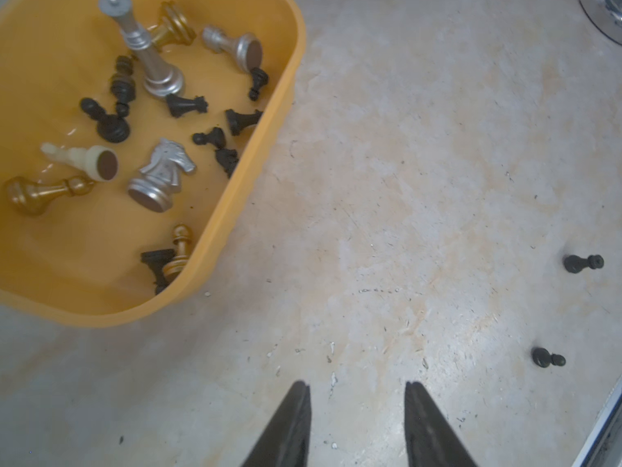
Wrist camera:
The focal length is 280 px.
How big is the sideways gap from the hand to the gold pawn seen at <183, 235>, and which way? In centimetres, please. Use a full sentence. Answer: The lateral offset of the gold pawn seen at <183, 235> from the gripper fingertips is 12.1 cm to the left.
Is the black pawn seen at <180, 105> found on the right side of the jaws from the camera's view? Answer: No.
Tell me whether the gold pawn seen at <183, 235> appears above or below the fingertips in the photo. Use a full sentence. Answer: The gold pawn seen at <183, 235> appears above the fingertips in the photo.
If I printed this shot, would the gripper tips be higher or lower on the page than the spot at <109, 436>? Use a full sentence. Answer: The gripper tips are higher in the shot.
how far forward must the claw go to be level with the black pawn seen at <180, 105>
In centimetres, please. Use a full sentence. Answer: For the fingertips to be even with the black pawn seen at <180, 105>, the arm must advance 18.0 cm.
